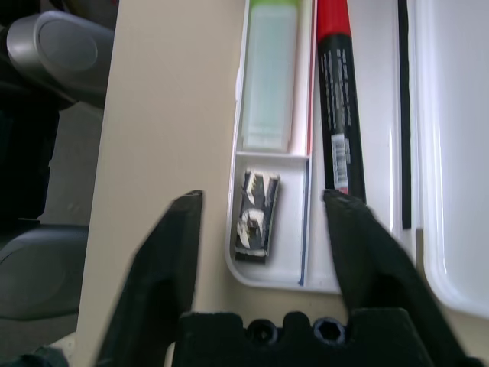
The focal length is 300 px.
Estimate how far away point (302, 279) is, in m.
0.142
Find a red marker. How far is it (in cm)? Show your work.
Location: (341, 141)
Opposite edges: (321, 102), (356, 100)
Span in the image = √((356 - 321)² + (102 - 100)²) = 35 px
Actual span ≈ 1.7 cm
Distance from the camera = focal length · actual span / span in the image = 300 · 1.7 / 35 = 14.6 cm
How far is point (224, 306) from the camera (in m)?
0.148
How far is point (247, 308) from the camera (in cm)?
14.7
